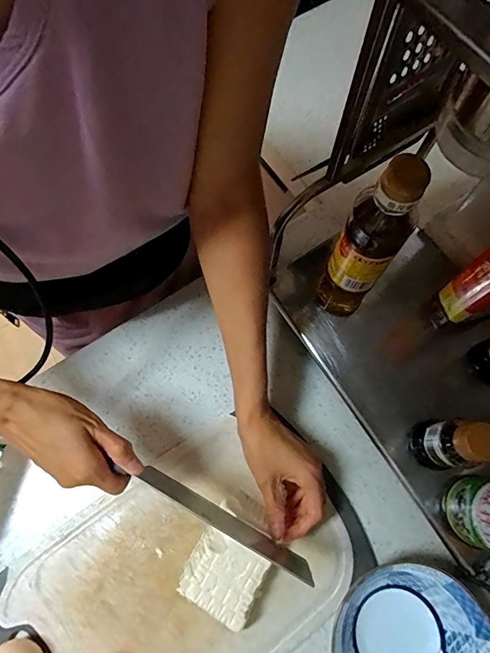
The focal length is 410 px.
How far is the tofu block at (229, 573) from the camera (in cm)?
42.7
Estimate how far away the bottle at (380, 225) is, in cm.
38.3
